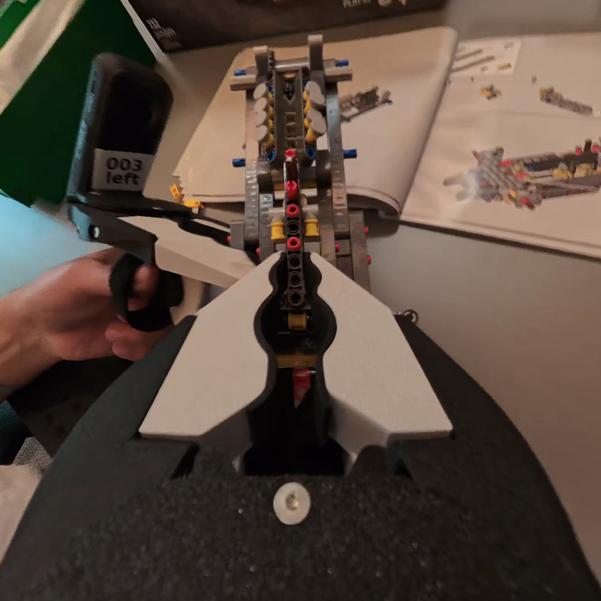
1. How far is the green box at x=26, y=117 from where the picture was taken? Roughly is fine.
about 35 centimetres
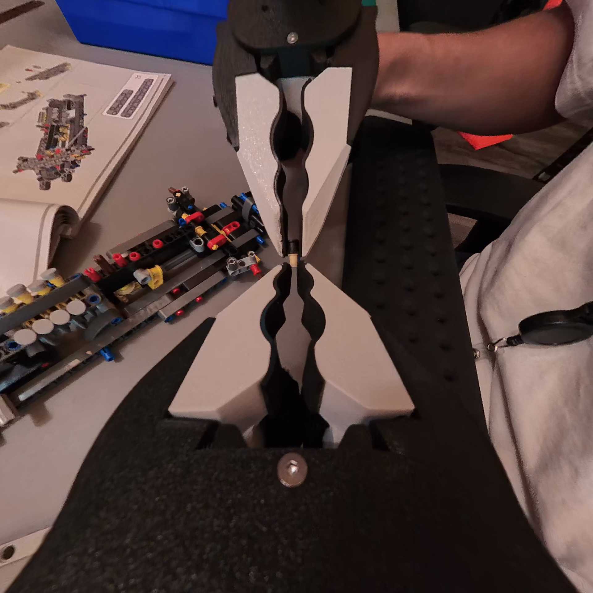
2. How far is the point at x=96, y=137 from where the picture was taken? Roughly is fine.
about 25 centimetres
